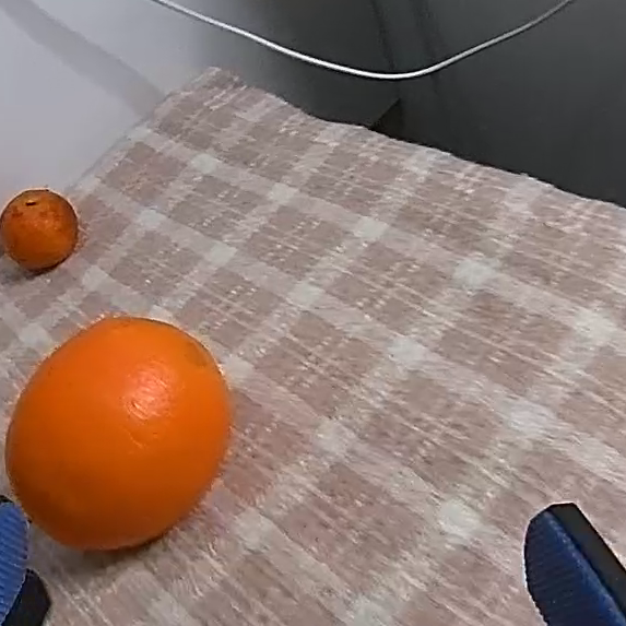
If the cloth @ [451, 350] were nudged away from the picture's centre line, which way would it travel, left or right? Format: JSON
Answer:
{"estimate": "right"}
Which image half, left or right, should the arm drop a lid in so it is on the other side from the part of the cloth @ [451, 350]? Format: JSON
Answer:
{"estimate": "left"}
